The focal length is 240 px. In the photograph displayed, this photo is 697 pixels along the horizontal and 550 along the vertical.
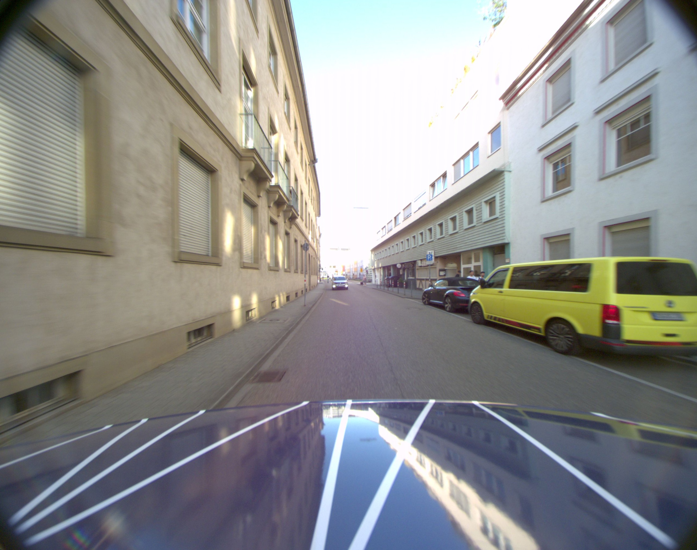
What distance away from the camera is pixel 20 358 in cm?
227

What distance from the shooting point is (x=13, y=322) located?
224 centimetres

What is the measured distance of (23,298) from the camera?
2.31 metres

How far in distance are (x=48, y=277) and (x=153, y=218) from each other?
1.66 m

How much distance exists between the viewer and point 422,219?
21.0 m

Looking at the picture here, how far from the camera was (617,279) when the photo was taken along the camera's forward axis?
13.3 feet

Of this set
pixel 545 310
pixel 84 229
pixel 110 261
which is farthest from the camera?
pixel 545 310

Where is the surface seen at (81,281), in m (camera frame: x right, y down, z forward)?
(-3.09, 0.04, 2.83)

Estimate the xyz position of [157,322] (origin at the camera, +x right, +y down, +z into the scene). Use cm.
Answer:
(-311, 72, 396)

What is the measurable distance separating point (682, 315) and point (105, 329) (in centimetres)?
835

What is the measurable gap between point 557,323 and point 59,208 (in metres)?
7.83

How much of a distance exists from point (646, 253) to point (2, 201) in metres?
11.7

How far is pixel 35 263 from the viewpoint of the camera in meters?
2.38

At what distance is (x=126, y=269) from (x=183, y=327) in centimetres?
156

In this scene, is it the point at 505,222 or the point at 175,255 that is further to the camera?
the point at 505,222

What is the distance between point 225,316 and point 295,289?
980 cm

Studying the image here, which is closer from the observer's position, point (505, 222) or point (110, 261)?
point (110, 261)

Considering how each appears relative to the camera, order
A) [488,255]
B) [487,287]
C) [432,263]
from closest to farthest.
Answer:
[487,287] < [488,255] < [432,263]

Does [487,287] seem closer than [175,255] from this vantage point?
No

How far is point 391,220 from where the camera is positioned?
3307 centimetres

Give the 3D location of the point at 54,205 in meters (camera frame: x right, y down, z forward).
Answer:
(-3.29, -0.80, 2.73)

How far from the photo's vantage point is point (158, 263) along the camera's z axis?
157 inches

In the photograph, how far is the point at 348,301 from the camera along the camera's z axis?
15464mm
